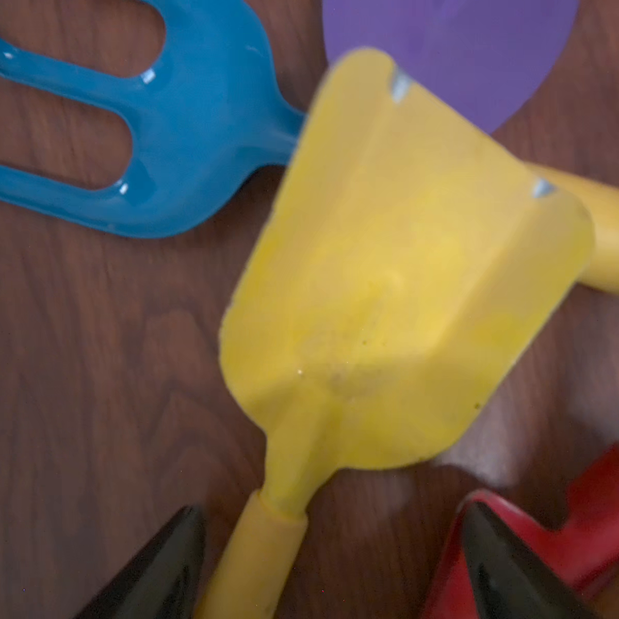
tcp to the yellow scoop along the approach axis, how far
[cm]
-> 0.9 centimetres
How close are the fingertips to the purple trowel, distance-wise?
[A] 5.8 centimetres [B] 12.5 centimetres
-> [B]
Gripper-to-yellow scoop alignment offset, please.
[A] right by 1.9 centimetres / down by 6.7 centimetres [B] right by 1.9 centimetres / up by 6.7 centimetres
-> [B]
